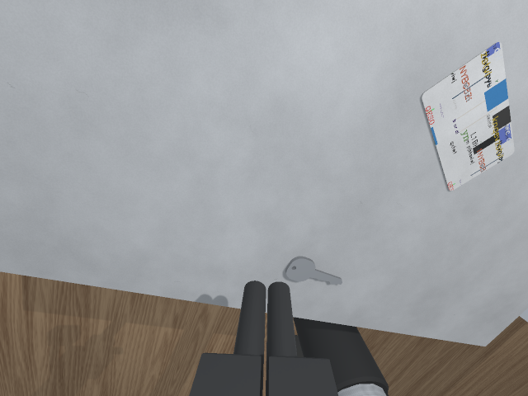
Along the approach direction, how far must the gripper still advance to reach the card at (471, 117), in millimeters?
61
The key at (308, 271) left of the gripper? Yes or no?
no
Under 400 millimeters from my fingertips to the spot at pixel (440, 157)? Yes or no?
yes
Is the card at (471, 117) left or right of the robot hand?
right
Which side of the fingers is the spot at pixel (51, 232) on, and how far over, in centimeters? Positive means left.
14.8
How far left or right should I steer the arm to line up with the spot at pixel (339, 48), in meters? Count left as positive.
-0.040
